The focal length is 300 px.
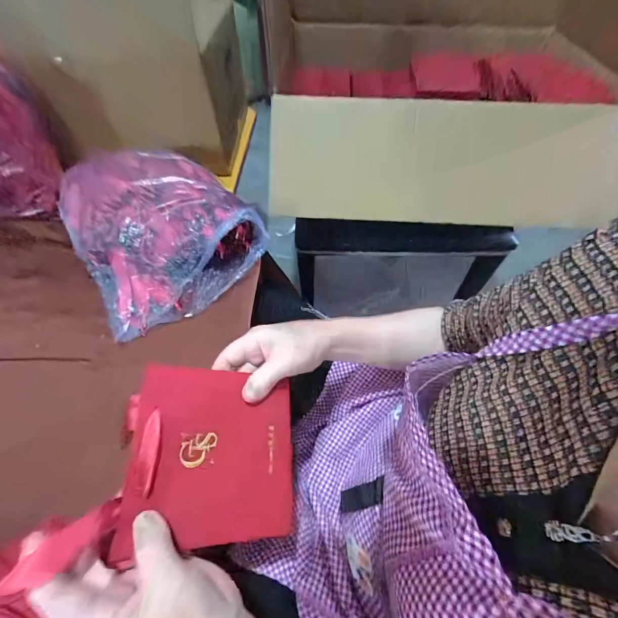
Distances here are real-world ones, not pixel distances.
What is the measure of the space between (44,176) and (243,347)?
0.63 metres

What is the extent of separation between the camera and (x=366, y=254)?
26.99 inches

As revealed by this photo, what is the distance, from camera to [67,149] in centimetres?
63.4

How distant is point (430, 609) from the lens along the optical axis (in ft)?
0.65

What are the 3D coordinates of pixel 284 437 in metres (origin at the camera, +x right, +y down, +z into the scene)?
(-0.026, 0.137, 0.324)

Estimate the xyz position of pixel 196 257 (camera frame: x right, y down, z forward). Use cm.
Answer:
(-15.9, -7.3, 43.0)

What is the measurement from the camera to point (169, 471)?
0.26m

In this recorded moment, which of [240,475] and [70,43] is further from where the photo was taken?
[70,43]

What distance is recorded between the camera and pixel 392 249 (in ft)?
2.20

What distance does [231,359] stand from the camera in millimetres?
309

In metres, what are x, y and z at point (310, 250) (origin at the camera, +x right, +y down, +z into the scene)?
(0.003, -0.130, 0.674)

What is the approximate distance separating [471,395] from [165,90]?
0.84 m

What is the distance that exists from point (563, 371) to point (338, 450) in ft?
1.03

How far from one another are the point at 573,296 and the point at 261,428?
0.945 ft

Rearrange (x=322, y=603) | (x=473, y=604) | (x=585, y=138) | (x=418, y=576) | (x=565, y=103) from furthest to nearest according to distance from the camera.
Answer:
(x=585, y=138)
(x=565, y=103)
(x=322, y=603)
(x=418, y=576)
(x=473, y=604)

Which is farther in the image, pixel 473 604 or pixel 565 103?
pixel 565 103

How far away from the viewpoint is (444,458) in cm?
24.6

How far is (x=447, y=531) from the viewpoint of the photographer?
8.00 inches

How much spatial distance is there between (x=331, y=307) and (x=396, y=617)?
888 mm

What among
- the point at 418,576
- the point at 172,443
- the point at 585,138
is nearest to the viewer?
the point at 418,576

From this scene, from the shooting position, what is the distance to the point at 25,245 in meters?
0.55

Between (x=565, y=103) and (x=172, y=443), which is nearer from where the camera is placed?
(x=172, y=443)

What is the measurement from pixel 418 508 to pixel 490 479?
0.06 m
